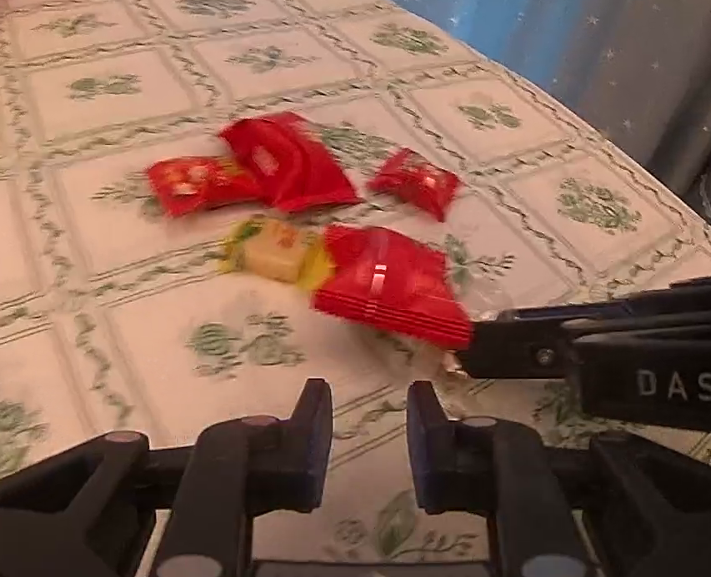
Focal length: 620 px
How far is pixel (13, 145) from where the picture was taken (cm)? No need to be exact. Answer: 26cm
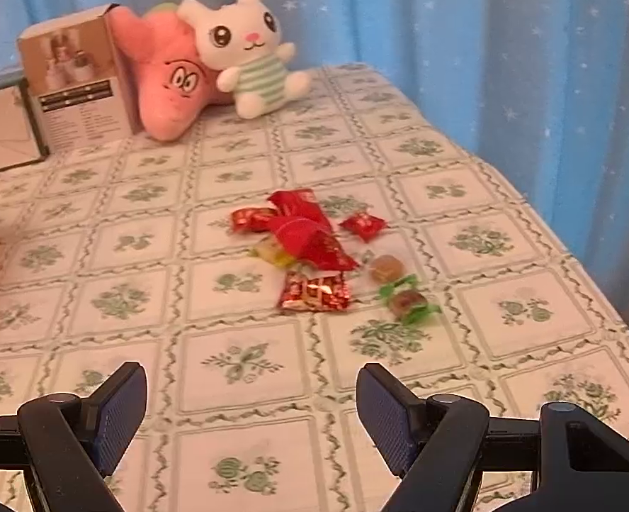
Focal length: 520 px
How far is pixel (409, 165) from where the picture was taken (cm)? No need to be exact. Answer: 54cm
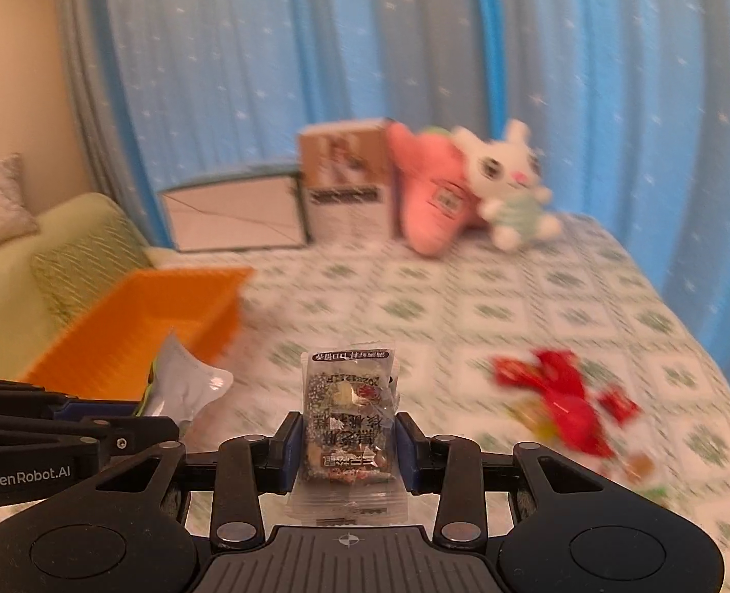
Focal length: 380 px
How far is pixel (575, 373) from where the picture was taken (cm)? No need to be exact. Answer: 29cm
